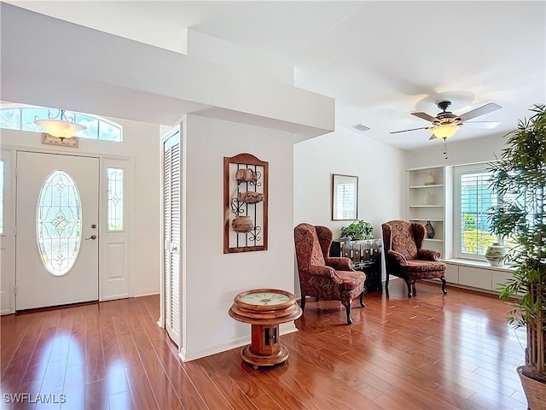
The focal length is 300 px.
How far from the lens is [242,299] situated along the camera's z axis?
2748mm

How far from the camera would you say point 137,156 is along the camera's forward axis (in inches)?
187

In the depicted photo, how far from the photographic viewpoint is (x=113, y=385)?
7.50ft

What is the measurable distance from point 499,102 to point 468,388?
340 centimetres

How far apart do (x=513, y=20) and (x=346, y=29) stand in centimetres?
133

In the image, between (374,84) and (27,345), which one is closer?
(27,345)

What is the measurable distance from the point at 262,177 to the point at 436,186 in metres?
4.16

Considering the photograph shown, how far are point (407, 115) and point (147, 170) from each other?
4.11m

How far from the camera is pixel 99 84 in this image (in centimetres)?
211

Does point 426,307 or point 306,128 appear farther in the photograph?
point 426,307

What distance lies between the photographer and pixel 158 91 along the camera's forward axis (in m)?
2.30

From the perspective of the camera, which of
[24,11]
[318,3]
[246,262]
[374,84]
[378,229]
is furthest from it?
[378,229]

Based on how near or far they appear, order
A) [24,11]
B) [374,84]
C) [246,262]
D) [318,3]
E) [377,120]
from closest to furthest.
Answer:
[24,11], [318,3], [246,262], [374,84], [377,120]

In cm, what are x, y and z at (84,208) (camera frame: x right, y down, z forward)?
(-269, 5, 434)

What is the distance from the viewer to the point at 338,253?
4711mm

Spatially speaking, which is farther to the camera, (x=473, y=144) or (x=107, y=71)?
(x=473, y=144)

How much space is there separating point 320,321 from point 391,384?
1.41 meters

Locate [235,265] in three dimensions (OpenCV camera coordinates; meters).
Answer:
(-0.37, 0.59, 3.00)

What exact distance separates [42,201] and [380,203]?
5461mm

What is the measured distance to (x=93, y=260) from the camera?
439 centimetres

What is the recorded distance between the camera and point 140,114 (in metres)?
2.79

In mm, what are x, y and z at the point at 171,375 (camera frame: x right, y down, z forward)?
(-815, 1361, 2438)

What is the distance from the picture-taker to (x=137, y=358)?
271 centimetres
